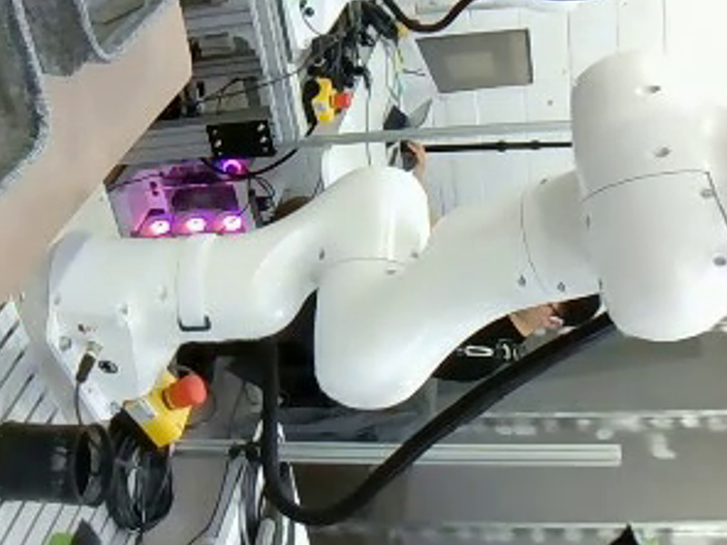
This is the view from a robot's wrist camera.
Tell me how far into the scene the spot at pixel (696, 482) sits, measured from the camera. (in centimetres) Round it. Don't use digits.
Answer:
Three hundred thirty-eight centimetres
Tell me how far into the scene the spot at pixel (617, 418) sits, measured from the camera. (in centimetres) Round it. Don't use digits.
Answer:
Three hundred sixty-five centimetres
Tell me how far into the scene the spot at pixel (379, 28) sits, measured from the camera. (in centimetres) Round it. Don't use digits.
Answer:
Two hundred five centimetres
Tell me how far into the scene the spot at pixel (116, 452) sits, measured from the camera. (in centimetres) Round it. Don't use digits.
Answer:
One hundred one centimetres
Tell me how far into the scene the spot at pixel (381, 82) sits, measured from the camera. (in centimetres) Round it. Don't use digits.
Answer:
Two hundred twenty-nine centimetres
